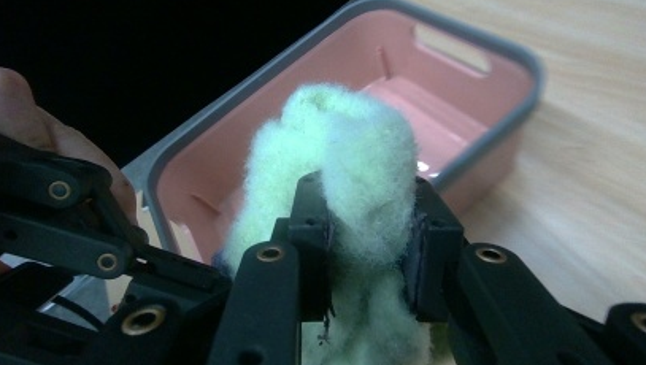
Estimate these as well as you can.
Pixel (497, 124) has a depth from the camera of 20 cm.
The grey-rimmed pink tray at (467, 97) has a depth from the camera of 29 cm.
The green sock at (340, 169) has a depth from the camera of 8 cm.
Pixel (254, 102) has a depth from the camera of 32 cm.
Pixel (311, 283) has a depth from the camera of 8 cm.
